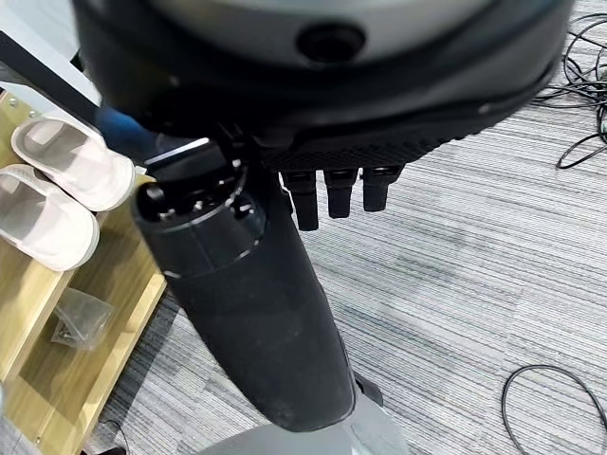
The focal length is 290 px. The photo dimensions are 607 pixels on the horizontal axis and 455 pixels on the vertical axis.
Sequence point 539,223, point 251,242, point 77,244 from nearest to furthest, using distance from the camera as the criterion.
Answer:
point 251,242 < point 77,244 < point 539,223

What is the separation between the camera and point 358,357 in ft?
1.68

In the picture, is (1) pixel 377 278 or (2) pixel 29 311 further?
(1) pixel 377 278

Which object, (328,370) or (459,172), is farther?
(459,172)

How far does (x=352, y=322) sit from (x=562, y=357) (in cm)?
32.2

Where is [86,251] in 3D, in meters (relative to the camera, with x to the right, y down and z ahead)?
(-0.279, 0.021, 0.366)

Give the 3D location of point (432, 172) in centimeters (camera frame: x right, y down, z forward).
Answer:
(26.6, -13.0, 59.5)

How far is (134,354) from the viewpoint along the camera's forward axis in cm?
64.8

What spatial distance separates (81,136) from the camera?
0.41 metres

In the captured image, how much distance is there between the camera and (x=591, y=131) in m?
0.53

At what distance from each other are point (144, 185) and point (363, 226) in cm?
55.9

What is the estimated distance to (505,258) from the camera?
50.3 cm

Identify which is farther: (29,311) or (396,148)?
(29,311)

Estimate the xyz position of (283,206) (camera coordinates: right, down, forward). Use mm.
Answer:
(-5, -7, 66)

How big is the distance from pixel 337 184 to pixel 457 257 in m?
0.48

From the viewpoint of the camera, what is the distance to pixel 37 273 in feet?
1.30

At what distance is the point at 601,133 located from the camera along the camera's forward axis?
518 millimetres

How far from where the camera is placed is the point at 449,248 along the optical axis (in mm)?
535

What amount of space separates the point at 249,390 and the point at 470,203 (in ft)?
1.95

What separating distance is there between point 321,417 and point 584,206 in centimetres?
64.0

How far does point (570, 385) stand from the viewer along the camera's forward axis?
16.47 inches

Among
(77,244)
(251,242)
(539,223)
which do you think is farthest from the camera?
(539,223)

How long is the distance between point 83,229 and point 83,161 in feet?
0.34
